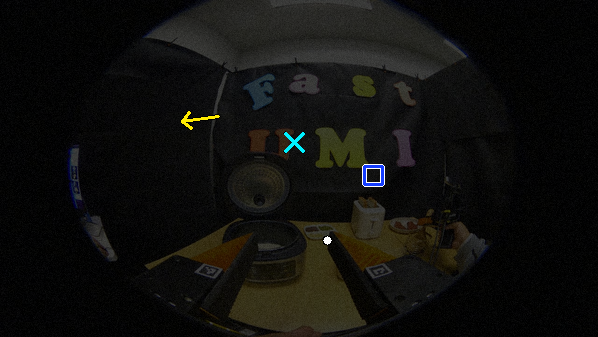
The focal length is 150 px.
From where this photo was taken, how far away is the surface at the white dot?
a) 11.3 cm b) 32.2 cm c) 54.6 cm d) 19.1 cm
c) 54.6 cm
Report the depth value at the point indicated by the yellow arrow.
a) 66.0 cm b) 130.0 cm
a) 66.0 cm
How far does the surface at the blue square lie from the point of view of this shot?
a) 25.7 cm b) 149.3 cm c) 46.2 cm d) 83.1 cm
d) 83.1 cm
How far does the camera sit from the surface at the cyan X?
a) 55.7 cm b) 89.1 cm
b) 89.1 cm
